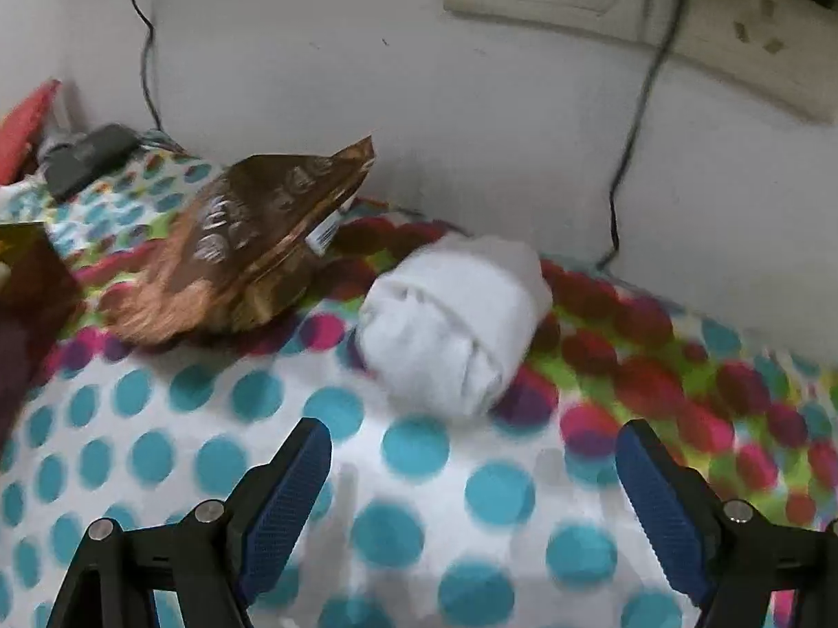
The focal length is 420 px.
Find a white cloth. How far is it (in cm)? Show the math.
Position in the image: (449, 323)
Opposite edges: (378, 277), (525, 354)
Apparent size = √((525 − 378)² + (354 − 277)²) = 166 px
Actual size ≈ 5.7 cm
Depth = focal length × actual size / apparent size = 420 × 5.7 / 166 = 14.4 cm
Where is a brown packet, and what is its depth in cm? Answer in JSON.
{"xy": [243, 252], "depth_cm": 14.9}
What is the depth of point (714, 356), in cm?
18.1
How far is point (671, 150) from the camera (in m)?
0.158
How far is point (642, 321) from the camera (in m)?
0.193
